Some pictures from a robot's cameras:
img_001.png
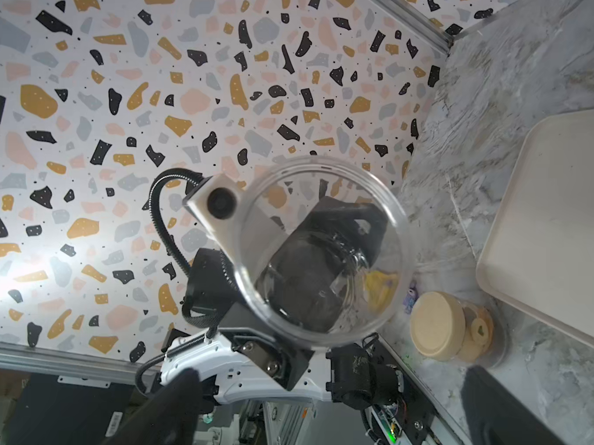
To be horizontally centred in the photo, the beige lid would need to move left.
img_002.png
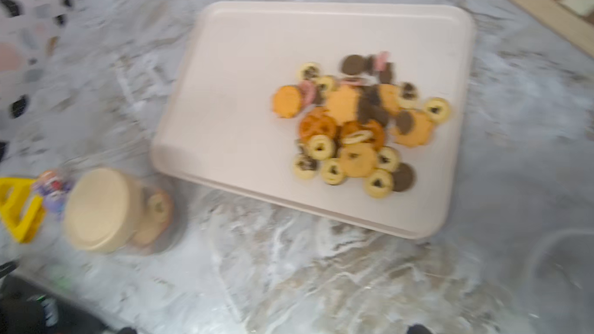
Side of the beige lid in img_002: left.
